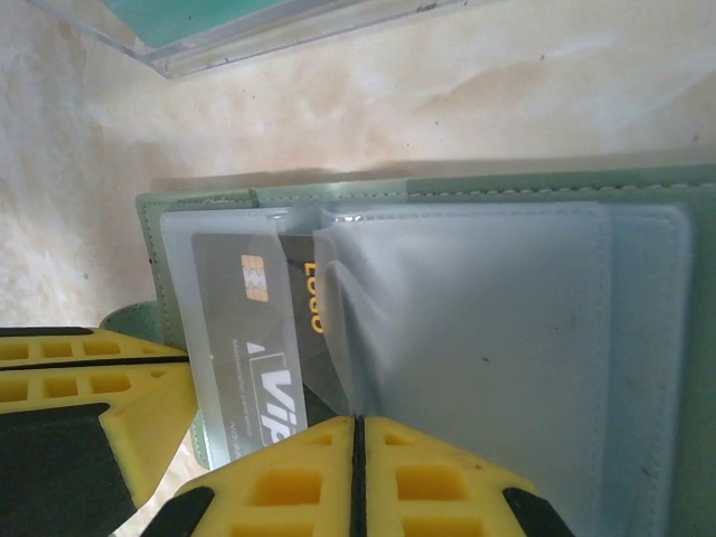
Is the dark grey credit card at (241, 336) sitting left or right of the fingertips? left
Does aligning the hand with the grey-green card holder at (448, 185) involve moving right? yes
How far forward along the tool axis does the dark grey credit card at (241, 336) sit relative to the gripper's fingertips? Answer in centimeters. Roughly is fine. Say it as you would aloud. three centimetres
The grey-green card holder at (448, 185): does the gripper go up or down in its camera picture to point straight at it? up
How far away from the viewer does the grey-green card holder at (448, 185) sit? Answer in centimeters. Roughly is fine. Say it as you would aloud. eight centimetres
